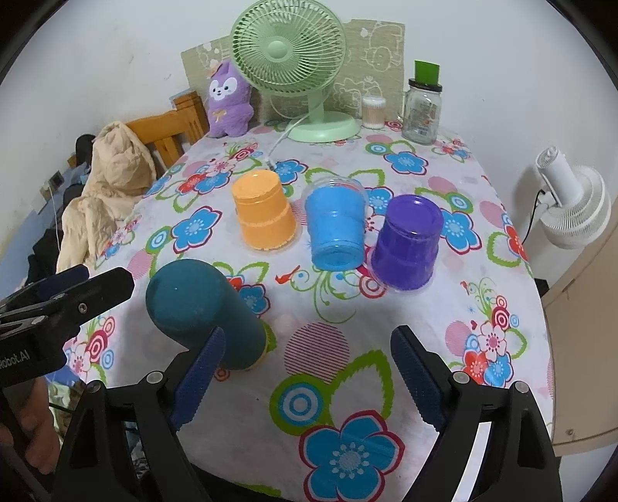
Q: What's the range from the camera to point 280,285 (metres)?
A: Somewhere near 0.254 m.
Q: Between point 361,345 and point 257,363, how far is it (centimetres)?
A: Best guess: 9.8 cm.
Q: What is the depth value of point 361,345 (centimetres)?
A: I'd estimate 20.6 cm.
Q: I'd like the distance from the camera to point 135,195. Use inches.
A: Maybe 26.4 in.
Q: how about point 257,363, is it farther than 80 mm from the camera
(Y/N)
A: Y
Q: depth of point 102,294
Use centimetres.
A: The depth is 8.7 cm.
